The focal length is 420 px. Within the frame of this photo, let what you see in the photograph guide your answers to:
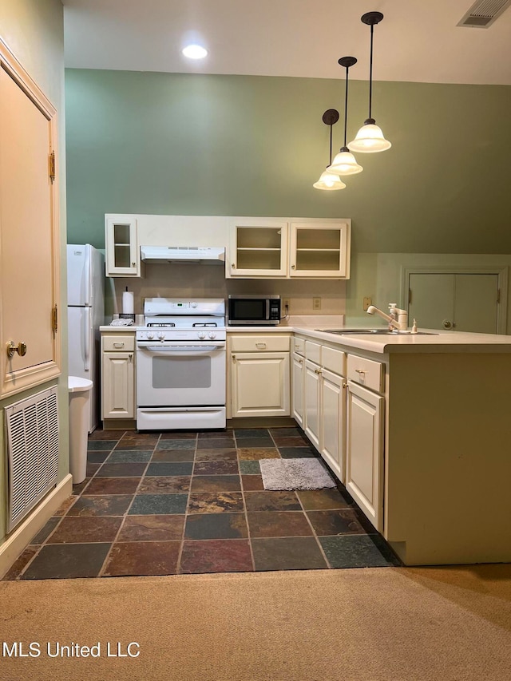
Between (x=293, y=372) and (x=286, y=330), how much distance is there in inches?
14.4

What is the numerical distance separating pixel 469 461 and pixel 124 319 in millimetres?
3010

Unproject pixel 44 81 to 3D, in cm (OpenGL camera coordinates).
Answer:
(-98, 120, -196)

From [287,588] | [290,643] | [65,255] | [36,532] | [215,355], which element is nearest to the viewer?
[290,643]

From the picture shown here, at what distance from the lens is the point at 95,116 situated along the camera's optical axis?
10.5 ft

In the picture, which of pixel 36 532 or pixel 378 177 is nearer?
pixel 36 532

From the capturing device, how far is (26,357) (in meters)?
1.77

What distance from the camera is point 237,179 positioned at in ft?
12.0

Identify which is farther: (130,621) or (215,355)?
(215,355)

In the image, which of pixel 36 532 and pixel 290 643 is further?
pixel 36 532

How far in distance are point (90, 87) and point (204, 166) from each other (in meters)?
0.98

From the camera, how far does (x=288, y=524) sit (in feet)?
6.51

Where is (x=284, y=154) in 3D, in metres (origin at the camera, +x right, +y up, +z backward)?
(0.24, 1.54, -3.52)

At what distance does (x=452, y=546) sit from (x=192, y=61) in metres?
3.14

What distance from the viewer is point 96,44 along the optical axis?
2.63 metres

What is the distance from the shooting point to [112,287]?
13.0ft

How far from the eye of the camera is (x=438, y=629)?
1.31 meters

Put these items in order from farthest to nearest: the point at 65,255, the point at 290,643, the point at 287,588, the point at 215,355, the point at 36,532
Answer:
the point at 215,355 → the point at 65,255 → the point at 36,532 → the point at 287,588 → the point at 290,643

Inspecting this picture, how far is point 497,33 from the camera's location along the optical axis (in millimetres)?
2473

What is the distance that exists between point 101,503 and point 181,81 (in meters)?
2.82

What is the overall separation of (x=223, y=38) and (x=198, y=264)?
1.86 meters

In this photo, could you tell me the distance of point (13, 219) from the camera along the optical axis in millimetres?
1643

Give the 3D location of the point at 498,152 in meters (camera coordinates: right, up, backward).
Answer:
(2.03, 1.57, -3.55)
